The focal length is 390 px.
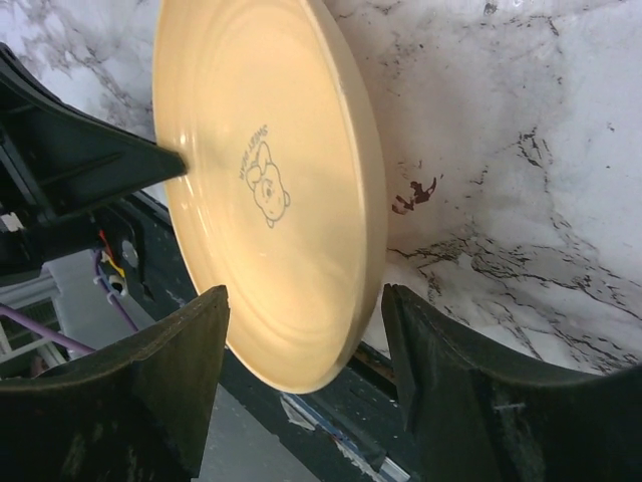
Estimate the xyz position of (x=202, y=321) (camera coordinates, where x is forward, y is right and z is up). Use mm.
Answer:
(117, -36, -23)

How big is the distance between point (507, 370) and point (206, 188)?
0.226 m

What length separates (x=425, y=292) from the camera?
0.180 metres

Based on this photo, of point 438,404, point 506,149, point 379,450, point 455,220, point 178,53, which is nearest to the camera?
point 438,404

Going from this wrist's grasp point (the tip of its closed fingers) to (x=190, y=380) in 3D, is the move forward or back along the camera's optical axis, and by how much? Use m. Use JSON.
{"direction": "back", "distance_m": 0.042}

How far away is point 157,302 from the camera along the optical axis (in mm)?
392

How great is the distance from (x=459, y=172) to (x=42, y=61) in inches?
17.63

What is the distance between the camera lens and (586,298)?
135mm

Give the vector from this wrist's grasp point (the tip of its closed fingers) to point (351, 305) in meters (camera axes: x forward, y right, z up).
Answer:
(0.033, 0.019, -0.009)

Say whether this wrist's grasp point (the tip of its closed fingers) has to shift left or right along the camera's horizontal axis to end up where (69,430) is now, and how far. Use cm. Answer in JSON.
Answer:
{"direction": "left", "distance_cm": 3.3}

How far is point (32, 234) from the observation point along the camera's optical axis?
36.7 cm

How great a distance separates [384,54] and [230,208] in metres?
0.136

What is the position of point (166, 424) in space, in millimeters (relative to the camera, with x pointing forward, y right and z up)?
(91, -37, -42)

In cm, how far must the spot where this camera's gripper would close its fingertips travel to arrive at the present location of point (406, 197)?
6.1

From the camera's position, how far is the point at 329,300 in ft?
0.652

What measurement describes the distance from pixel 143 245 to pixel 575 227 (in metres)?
0.355

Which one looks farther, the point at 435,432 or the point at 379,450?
the point at 379,450

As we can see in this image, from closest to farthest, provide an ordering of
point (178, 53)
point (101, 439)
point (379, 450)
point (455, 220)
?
point (101, 439)
point (455, 220)
point (178, 53)
point (379, 450)

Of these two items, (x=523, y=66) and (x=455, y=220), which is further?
(x=455, y=220)

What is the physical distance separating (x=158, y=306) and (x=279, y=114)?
277mm

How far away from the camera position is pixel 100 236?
41.4cm

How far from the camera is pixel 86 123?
0.225 metres

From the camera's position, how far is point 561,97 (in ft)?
0.397

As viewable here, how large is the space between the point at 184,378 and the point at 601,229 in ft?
0.441

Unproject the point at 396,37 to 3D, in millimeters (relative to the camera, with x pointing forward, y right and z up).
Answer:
(149, 28, 78)

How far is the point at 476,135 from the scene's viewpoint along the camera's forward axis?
141 millimetres
